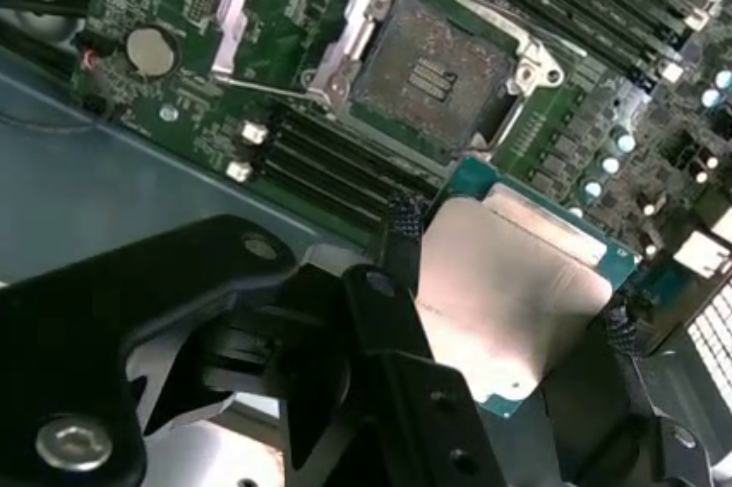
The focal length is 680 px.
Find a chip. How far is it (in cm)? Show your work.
Pixel: (436, 78)
Endpoints: (374, 44), (496, 106)
Apparent size = √((496 - 374)² + (106 - 44)²) = 137 px
Physical size ≈ 6.0 cm
Distance = focal length · physical size / apparent size = 680 · 6.0 / 137 = 29.8 cm
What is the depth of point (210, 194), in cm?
32.6
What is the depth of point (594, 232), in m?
0.14
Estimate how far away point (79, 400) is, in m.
0.07
